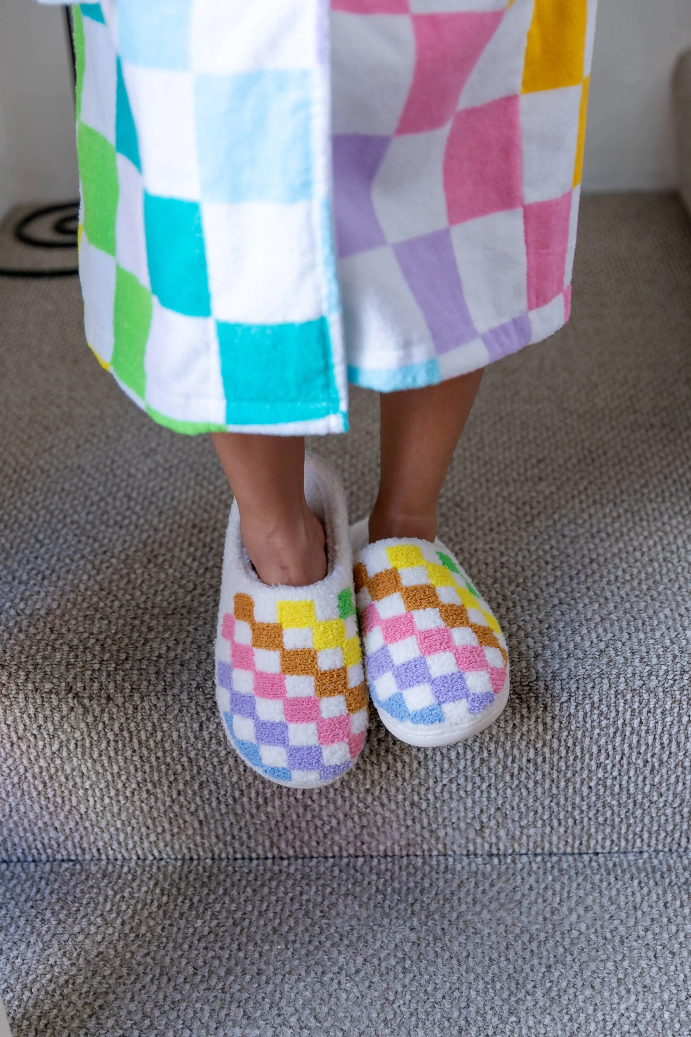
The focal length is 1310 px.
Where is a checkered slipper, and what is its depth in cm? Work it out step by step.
Location: (293, 657)
Edge pixels: (293, 787), (309, 457)
Span in pixels = √((309 − 293)² + (787 − 457)²) = 330 px
True span ≈ 25.0 cm
Distance = focal length × true span / span in pixels = 1310 × 25.0 / 330 = 99.2 cm
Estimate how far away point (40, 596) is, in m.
1.174
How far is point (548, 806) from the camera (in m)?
1.112
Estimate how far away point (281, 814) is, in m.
1.108
